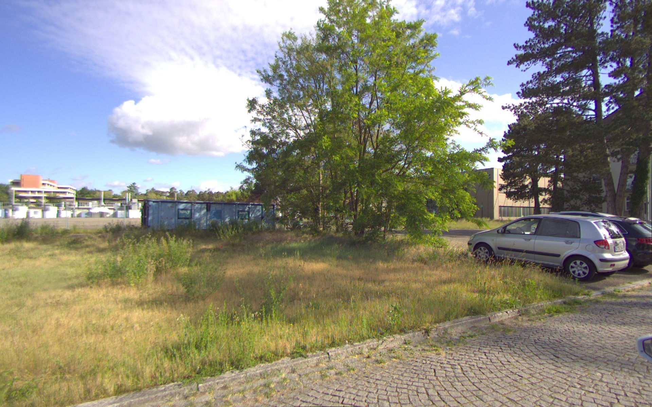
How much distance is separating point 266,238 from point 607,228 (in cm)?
1106

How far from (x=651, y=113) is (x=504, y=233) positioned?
60.4 ft

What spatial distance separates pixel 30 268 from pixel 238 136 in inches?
488

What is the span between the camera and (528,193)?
47225mm

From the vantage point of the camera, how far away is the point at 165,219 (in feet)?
53.1

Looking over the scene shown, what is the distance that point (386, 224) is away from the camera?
12.0m

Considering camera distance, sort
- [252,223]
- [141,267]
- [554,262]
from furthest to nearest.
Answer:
[252,223] → [554,262] → [141,267]

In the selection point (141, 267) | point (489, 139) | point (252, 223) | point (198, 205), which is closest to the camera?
point (141, 267)

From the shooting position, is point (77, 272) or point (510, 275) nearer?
point (510, 275)

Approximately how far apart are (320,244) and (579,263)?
719 cm

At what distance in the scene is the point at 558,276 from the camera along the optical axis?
7739 mm

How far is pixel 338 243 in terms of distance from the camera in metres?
11.6

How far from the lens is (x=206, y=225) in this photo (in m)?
16.3

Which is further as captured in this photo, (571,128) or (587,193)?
(587,193)

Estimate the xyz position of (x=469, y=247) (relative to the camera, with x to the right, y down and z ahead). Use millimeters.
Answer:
(4414, 1264, 10498)

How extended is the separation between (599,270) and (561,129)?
1920cm

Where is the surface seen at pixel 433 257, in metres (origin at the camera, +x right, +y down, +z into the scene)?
(2.98, 1.41, 9.51)

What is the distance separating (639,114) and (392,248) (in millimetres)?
20265

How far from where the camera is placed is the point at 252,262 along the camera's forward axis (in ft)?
29.4

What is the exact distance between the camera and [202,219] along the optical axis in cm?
1712

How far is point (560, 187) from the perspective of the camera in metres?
46.6

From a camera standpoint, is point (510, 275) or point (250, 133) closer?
point (510, 275)

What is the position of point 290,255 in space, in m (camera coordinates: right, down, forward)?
(-1.14, 1.41, 9.89)
